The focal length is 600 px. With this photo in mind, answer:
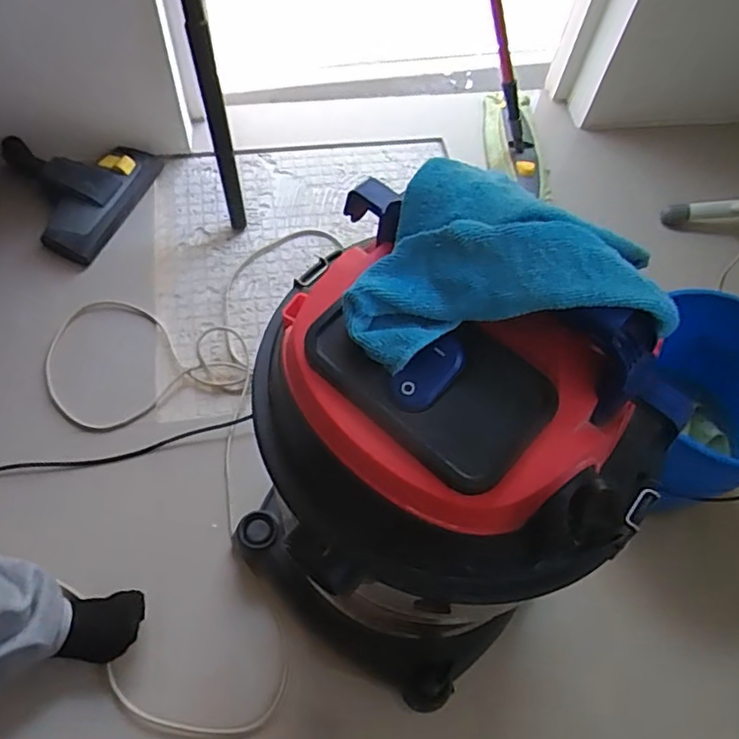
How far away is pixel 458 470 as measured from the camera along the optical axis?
1.134 ft

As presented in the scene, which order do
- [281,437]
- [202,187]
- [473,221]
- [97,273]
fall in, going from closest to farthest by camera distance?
[473,221] < [281,437] < [97,273] < [202,187]

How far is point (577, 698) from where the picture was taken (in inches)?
45.47

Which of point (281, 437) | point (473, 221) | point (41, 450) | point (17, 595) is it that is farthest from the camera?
point (41, 450)

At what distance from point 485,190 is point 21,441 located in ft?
2.625

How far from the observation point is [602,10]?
1243mm

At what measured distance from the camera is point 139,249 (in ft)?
3.558

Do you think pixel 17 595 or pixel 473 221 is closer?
pixel 473 221

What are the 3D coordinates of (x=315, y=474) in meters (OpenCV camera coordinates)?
(-0.039, 0.075, 0.432)

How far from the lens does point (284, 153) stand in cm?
121.0

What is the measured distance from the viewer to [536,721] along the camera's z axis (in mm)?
1171

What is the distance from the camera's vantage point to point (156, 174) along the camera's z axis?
3.678 feet

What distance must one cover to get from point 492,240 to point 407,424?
11.6cm

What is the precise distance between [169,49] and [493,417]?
988 mm

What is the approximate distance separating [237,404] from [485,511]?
65.8cm

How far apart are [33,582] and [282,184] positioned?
802 mm

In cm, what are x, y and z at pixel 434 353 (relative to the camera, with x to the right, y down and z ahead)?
(3.9, -1.0, 36.2)

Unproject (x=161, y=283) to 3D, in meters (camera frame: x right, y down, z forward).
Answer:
(-0.361, -0.149, 1.048)

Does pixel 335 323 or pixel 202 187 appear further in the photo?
pixel 202 187

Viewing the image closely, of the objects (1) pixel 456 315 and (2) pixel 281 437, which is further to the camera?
(2) pixel 281 437

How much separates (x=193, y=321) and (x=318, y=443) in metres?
0.667

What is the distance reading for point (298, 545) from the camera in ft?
1.456

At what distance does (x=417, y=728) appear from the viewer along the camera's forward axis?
1.234m
